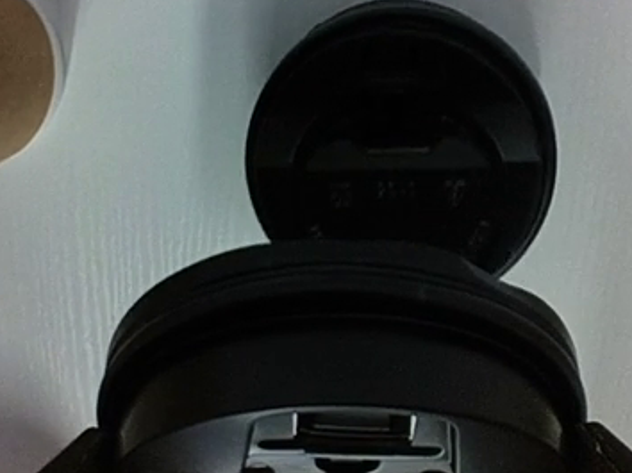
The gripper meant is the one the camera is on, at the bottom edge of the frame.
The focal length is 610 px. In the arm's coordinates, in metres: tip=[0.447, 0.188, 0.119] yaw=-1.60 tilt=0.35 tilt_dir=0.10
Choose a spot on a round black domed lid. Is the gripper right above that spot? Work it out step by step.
Round black domed lid: pixel (345, 409)
Going straight down, the gripper lands at: (344, 465)
Error right in the picture ≈ 0.001 m
Error up in the picture ≈ 0.024 m
Picture right, in the arm's axes = (cos(yaw), sin(yaw)) = (cos(-1.60), sin(-1.60)) = (-0.029, -1.000)
Picture up, in the arm's axes = (-sin(yaw), cos(yaw)) = (1.000, -0.029)
Move = error right * picture right + error up * picture up = 0.001 * (-0.029, -1.000) + 0.024 * (1.000, -0.029) = (0.024, -0.002) m
New position = tip + move = (0.447, 0.188) + (0.024, -0.002) = (0.471, 0.186) m
Distance to move = sqrt(0.024^2 + (-0.002)^2) = 0.024 m
Lined up (within 0.02 m)? 0.024 >= 0.02, so no
